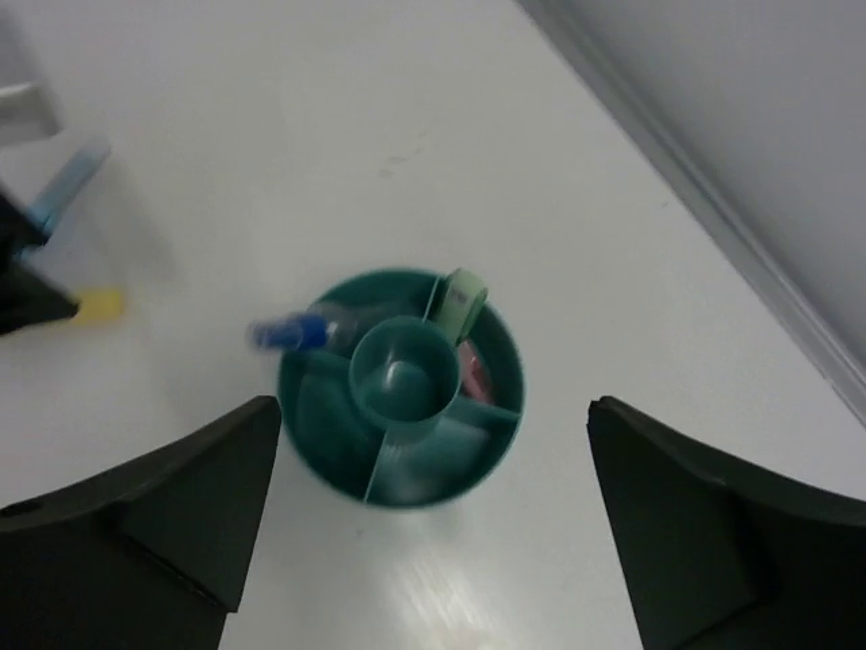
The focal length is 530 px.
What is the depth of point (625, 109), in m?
0.53
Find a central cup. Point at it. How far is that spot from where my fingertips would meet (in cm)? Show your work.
Where the fingertips would meet: pixel (432, 409), depth ≈ 14.9 cm
Central cup: pixel (403, 369), depth ≈ 35.0 cm
Ahead = object depth − fingertip depth = 35.0 − 14.9 = 20.1 cm
Right of the fingertips ≈ -2.3 cm
Down from the fingertips ≈ 0.3 cm
Straight-line distance = √(ahead² + right² + down²) = √(20.1² + (-2.3)² + 0.3²) = 20.2 cm
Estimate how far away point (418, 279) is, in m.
0.35
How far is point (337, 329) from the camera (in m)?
0.32
